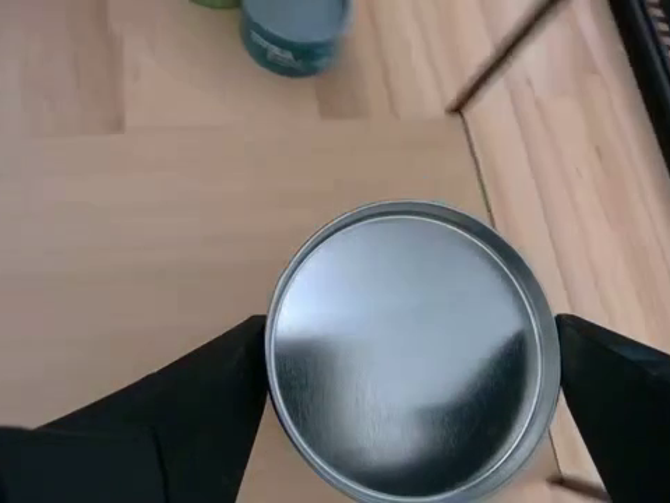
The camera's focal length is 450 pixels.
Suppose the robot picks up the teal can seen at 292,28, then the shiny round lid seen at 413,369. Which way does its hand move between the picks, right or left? right
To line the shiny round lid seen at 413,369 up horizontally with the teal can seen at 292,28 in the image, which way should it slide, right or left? left
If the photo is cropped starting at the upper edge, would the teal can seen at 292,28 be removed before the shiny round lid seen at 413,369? yes
